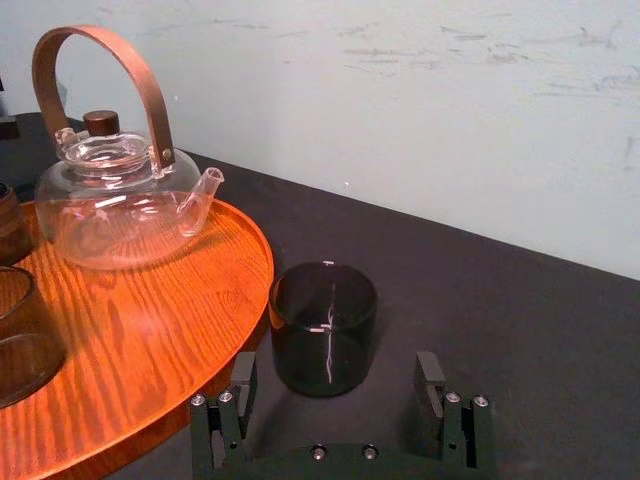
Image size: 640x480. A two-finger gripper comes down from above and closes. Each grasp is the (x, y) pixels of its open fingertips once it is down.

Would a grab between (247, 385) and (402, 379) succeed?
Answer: No

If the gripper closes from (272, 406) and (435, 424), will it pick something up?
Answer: No

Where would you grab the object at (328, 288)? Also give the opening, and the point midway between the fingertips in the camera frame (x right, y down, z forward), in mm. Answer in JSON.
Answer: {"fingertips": [[254, 326], [390, 330]], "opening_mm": 87, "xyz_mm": [0, 53, 251]}

